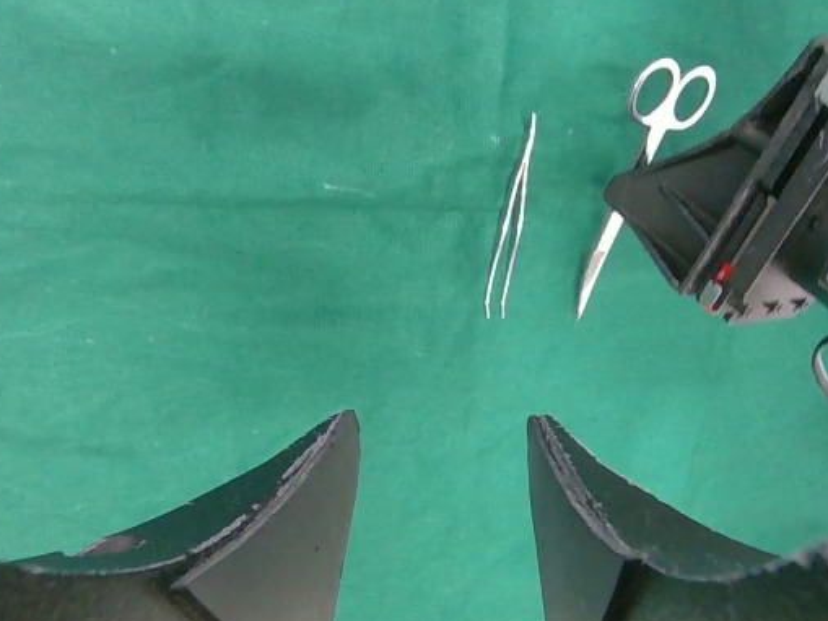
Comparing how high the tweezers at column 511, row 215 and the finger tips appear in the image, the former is higher.
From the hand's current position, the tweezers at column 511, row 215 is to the right.
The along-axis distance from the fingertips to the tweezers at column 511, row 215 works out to 17.0 centimeters.
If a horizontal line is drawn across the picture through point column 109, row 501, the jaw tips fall above it.
